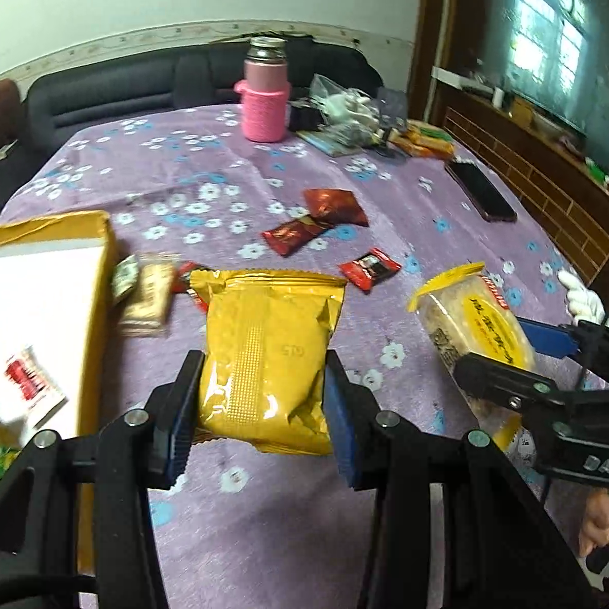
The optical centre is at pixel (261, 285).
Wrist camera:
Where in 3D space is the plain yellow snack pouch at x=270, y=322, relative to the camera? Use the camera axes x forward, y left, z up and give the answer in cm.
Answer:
(11.1, -0.4, -1.5)
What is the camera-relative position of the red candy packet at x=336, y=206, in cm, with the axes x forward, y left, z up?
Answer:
(32.9, -8.2, 8.0)
